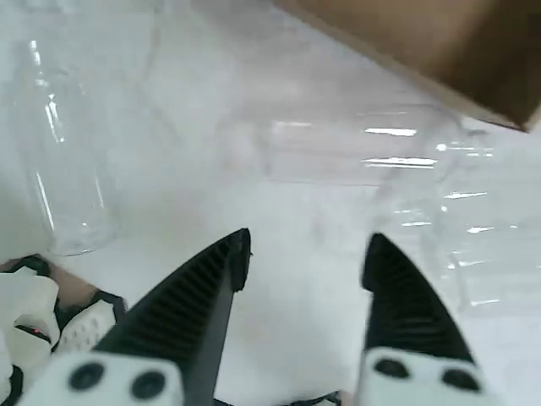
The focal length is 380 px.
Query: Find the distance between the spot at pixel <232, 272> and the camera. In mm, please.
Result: About 125mm from the camera.
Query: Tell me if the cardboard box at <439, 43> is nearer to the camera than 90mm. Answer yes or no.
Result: No
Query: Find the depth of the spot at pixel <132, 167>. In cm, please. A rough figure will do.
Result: That's 23cm.
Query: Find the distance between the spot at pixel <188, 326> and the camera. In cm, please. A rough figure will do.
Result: Its depth is about 9cm.
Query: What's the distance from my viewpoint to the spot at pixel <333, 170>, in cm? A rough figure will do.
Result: That's 22cm.
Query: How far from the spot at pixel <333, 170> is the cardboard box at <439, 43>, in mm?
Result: 85mm or so.
